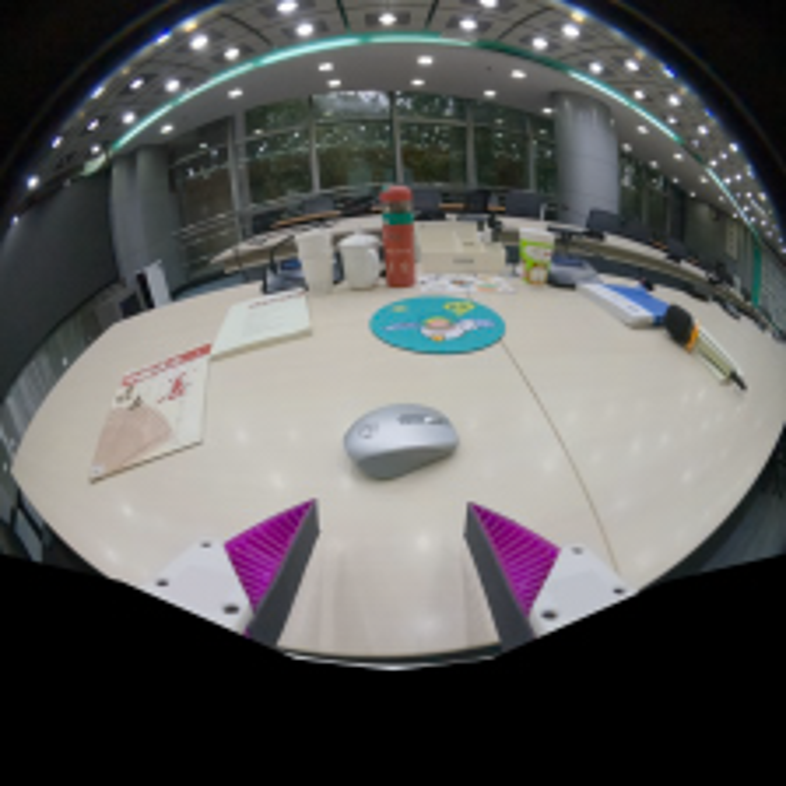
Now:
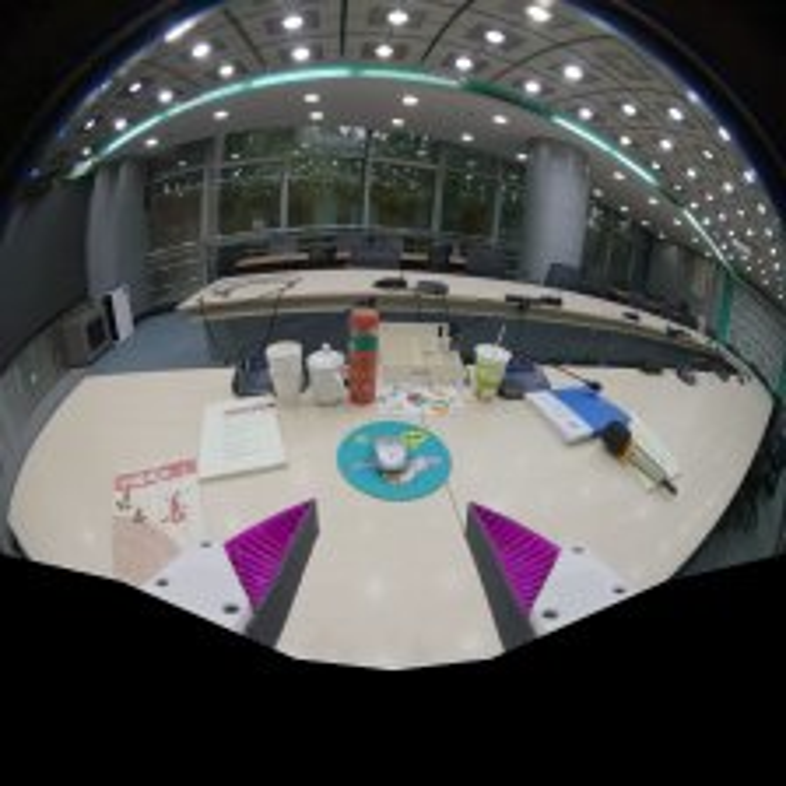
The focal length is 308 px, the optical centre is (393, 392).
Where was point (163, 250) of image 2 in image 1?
[195, 225]
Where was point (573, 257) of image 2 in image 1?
[611, 204]
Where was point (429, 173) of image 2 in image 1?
[459, 131]
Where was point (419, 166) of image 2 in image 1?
[447, 124]
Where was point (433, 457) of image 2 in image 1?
[482, 320]
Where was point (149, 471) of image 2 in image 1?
[159, 364]
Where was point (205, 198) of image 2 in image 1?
[233, 175]
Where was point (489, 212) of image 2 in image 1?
[523, 165]
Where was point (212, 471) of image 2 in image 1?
[226, 346]
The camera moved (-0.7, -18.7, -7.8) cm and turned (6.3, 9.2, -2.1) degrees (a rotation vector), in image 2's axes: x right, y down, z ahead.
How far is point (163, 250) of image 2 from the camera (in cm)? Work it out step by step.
Match in image 1: (195, 225)
Lens distortion: too large to triangulate
Depth by eye ~ 358.0 cm
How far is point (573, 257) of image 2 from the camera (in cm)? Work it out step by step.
Match in image 1: (611, 204)
Lens distortion: too large to triangulate
Depth by eye ~ 354.3 cm
